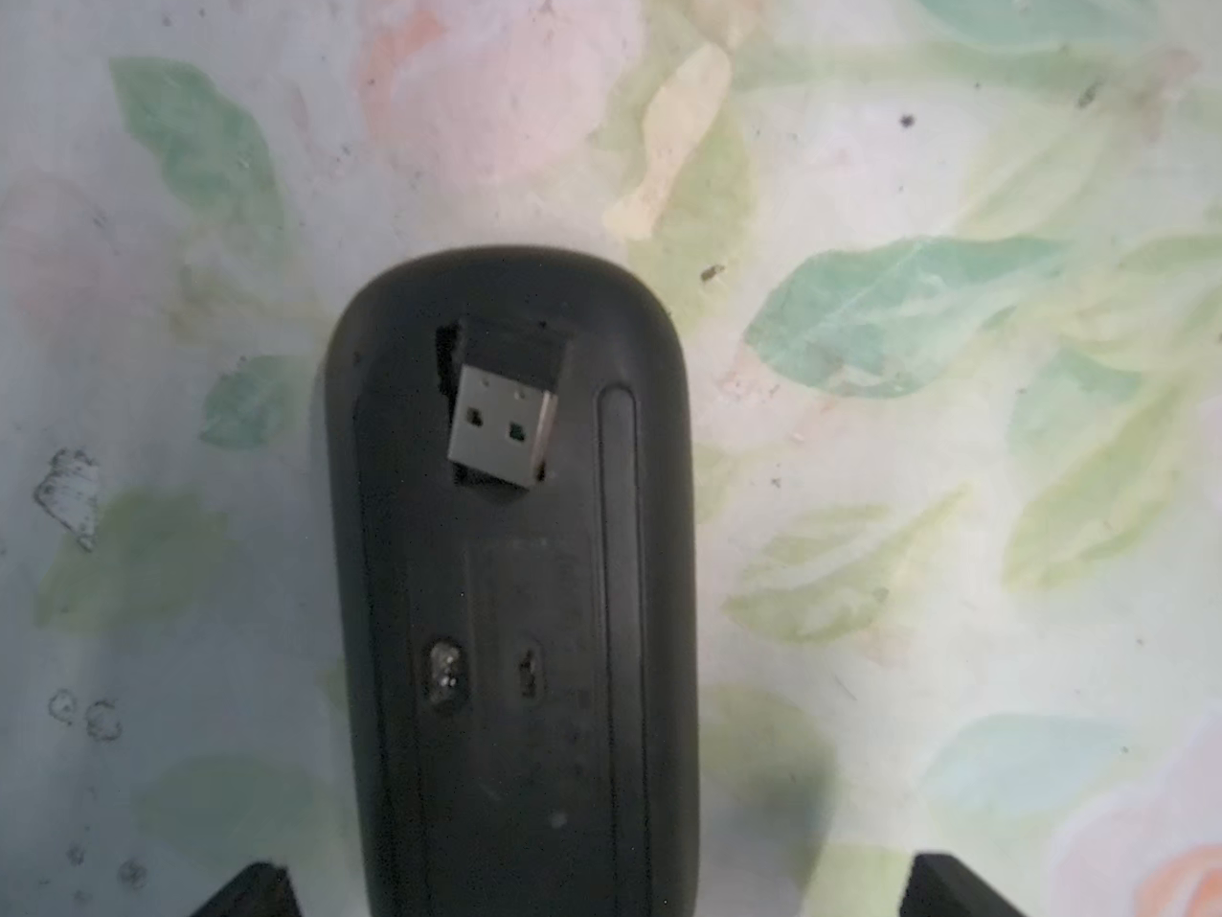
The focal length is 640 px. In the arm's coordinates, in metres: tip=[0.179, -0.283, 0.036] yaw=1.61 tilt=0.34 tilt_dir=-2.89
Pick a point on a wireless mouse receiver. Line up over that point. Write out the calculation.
Wireless mouse receiver: at (502, 425)
Where the gripper would land: (601, 864)
Error right in the picture ≈ -0.014 m
Error up in the picture ≈ 0.061 m
Picture right, in the arm's axes = (cos(yaw), sin(yaw)) = (cos(1.61), sin(1.61)) = (-0.039, 0.999)
Picture up, in the arm's axes = (-sin(yaw), cos(yaw)) = (-0.999, -0.039)
Move = error right × picture right + error up × picture up = -0.014 × (-0.039, 0.999) + 0.061 × (-0.999, -0.039) = (-0.060, -0.016) m
Goal = tip + move = (0.179, -0.283) + (-0.060, -0.016) = (0.119, -0.299) m
Distance to move = √((-0.060)² + (-0.016)²) = 0.062 m
Lined up before moving (within 0.02 m)? 0.062 ≥ 0.02, so no
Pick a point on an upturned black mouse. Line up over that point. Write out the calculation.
Upturned black mouse: at (516, 684)
Where the gripper would land: (601, 864)
Error right in the picture ≈ -0.013 m
Error up in the picture ≈ 0.027 m
Picture right, in the arm's axes = (cos(yaw), sin(yaw)) = (cos(1.61), sin(1.61)) = (-0.039, 0.999)
Picture up, in the arm's axes = (-sin(yaw), cos(yaw)) = (-0.999, -0.039)
Move = error right × picture right + error up × picture up = -0.013 × (-0.039, 0.999) + 0.027 × (-0.999, -0.039) = (-0.026, -0.014) m
Goal = tip + move = (0.179, -0.283) + (-0.026, -0.014) = (0.153, -0.297) m
Distance to move = √((-0.026)² + (-0.014)²) = 0.030 m
Lined up before moving (within 0.02 m)? 0.030 ≥ 0.02, so no
